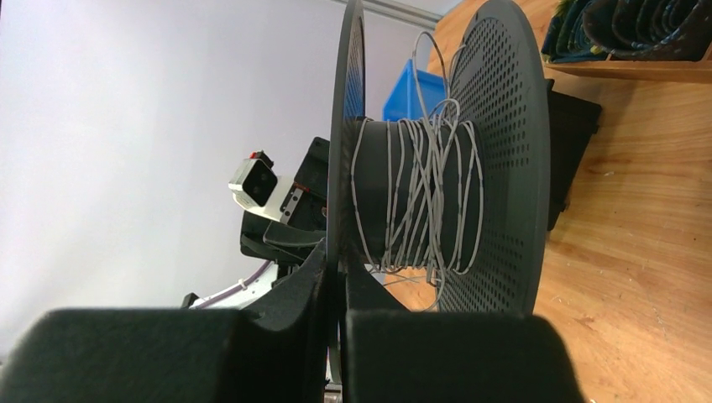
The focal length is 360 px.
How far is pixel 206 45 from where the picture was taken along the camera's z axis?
845 mm

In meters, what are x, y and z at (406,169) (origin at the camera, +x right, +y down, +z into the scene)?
(0.024, -0.013, 0.159)

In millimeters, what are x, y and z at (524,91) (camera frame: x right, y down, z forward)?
(59, -37, 124)

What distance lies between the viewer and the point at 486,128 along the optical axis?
156mm

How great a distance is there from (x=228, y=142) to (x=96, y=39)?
1.184ft

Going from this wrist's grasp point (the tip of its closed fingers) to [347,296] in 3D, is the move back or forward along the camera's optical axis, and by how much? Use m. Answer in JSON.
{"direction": "back", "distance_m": 0.062}

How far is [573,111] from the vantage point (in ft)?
1.21

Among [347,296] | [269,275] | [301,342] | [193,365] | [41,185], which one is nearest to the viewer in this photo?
[193,365]

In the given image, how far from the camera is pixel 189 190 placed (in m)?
0.89

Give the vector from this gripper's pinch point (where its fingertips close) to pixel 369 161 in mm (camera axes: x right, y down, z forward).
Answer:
(14, -36, 12)

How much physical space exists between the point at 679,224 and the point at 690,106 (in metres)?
0.10

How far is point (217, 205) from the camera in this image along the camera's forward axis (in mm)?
904

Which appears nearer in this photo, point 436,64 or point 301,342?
point 301,342

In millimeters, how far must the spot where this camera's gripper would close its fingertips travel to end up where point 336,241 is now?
32

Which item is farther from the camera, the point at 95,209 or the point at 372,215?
the point at 95,209

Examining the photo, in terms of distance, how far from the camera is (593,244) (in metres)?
0.36

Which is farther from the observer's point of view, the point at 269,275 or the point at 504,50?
the point at 269,275

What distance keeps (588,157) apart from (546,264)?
5.06 inches

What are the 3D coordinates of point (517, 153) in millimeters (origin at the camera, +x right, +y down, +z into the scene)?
(58, -16, 127)

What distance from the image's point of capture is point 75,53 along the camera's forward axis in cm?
80.4

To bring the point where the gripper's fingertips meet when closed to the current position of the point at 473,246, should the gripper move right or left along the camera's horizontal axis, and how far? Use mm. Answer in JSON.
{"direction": "right", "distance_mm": 58}

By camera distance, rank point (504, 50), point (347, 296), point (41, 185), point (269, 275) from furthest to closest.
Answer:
point (41, 185), point (269, 275), point (504, 50), point (347, 296)

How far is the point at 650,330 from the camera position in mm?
298

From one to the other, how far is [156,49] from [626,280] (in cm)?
96.3

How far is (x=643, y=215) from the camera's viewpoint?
32.0cm

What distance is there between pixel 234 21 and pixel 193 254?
0.58m

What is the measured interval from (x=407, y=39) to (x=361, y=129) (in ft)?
2.81
